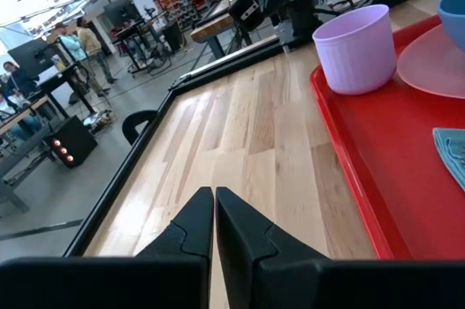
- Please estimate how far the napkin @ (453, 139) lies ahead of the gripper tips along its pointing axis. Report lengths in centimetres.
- Approximately 14.2 cm.
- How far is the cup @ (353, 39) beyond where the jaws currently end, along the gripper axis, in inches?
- Approximately 9.8 in.
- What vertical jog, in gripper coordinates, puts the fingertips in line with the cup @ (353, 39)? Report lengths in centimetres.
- 6.7 cm up.
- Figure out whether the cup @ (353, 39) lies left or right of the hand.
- Right.
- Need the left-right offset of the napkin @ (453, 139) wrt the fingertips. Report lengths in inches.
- 8.7 in right.
